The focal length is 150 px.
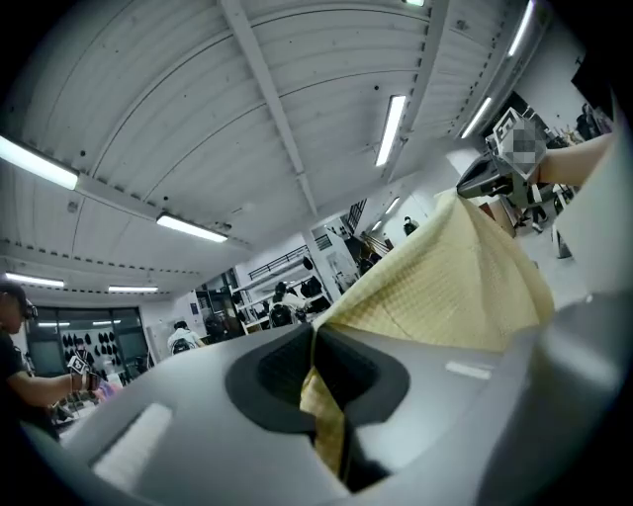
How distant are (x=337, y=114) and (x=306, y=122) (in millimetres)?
432

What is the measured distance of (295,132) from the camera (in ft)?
5.091

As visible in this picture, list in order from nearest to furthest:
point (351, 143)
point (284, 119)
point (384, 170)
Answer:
point (284, 119) < point (351, 143) < point (384, 170)

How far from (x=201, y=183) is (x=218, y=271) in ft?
10.232

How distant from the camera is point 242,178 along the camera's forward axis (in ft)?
6.091

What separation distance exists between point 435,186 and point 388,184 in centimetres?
136.9

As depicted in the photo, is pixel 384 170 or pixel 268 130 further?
pixel 384 170

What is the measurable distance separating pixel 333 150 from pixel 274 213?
1704 millimetres

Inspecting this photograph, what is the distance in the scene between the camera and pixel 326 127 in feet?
5.363

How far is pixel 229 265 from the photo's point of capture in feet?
12.872

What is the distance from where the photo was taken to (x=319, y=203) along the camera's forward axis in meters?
3.467

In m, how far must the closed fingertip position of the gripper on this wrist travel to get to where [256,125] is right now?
1.895

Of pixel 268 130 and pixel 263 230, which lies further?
pixel 263 230

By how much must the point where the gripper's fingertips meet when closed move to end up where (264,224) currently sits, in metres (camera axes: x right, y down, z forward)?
(-1.073, -0.623, 3.174)

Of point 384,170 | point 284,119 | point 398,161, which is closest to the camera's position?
point 284,119

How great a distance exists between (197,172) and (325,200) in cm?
266.1

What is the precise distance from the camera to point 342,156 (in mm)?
2254

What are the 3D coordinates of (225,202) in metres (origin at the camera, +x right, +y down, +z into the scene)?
(-1.349, -0.748, 2.088)

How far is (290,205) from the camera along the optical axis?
3022 mm

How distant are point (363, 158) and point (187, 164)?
280.9 centimetres

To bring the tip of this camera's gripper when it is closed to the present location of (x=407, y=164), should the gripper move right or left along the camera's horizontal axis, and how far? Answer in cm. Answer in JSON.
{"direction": "right", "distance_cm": 257.0}

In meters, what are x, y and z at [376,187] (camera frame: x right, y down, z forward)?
(1.662, -1.606, 3.477)

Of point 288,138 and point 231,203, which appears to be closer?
point 288,138

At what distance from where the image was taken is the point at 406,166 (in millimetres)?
3306

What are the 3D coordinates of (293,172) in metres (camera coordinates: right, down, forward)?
(-0.286, -1.225, 2.192)

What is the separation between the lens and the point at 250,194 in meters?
2.218
